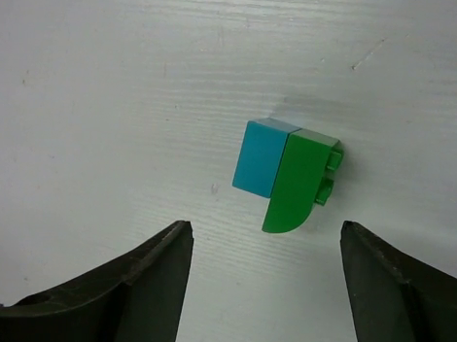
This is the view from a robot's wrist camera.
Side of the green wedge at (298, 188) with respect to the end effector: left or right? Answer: right
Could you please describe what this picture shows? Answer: A blue block and a green block with a curved end sit side by side on a pale surface, with two dark gripper fingers reaching in from the bottom.
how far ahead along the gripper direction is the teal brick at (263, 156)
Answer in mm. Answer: 35
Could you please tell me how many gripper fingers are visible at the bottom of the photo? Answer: There are two gripper fingers visible.
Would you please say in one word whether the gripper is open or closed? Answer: Open
